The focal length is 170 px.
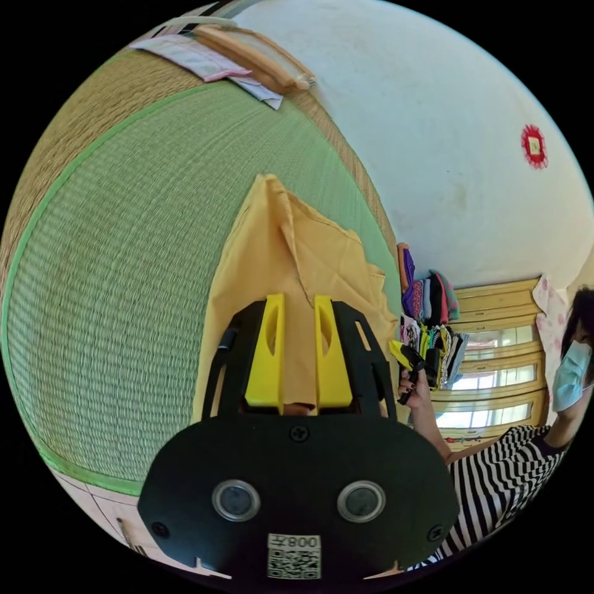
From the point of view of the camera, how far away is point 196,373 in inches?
5.67

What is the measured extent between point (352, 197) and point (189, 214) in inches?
22.73

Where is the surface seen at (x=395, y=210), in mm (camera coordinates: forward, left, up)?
(1025, -694, 659)

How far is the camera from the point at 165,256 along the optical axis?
0.131 metres

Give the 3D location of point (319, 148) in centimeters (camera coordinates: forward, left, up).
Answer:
(40.4, -6.6, 46.6)

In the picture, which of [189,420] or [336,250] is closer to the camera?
[189,420]

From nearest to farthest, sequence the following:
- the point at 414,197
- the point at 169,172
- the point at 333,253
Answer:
the point at 169,172 → the point at 333,253 → the point at 414,197

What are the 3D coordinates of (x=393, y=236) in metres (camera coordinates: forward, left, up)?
(1.204, -0.758, 0.524)

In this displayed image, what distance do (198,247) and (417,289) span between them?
6.557ft

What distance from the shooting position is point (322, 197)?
377 mm

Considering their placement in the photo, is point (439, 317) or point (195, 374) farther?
point (439, 317)

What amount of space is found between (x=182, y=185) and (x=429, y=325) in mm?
2072

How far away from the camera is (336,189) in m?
0.445

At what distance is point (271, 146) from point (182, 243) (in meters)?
0.273

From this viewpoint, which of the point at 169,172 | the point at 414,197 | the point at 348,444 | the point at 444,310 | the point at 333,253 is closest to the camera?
the point at 348,444

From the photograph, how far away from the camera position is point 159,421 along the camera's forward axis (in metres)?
0.106

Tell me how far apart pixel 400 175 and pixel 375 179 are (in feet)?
0.515

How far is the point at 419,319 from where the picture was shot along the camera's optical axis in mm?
1511

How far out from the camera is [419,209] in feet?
3.114

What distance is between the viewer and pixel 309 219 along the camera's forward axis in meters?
0.290

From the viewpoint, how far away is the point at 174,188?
0.132 m

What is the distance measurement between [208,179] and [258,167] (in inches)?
4.14
